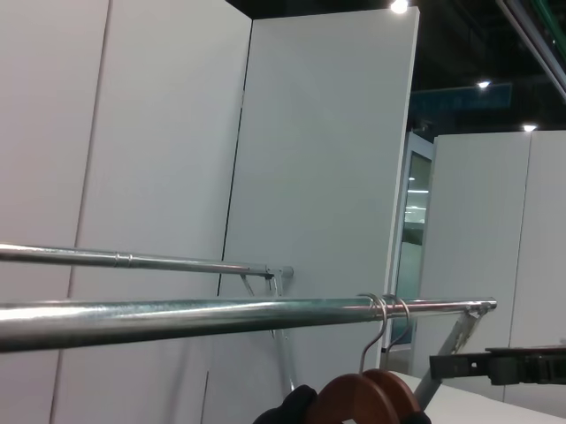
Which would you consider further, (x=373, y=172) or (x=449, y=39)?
(x=449, y=39)

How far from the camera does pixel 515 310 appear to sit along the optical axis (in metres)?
2.13

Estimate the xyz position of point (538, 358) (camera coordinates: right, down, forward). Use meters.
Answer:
(0.185, 0.101, 0.396)

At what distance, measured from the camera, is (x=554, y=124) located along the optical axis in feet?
16.07

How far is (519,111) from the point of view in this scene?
16.484 ft

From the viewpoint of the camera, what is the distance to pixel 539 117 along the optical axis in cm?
495.0

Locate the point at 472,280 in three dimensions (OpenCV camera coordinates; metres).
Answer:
(0.775, 0.253, 2.220)

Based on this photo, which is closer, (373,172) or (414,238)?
(373,172)

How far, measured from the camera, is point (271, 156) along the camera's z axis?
1309 mm

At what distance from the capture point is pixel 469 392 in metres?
2.16

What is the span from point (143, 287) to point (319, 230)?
0.40m

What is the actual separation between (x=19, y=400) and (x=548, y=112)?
505.2 cm

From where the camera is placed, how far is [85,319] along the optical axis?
0.29 meters

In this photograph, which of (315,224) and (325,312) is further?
(315,224)

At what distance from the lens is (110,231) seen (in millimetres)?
1058

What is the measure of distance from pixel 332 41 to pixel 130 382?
863mm

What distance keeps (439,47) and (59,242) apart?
4.27 metres
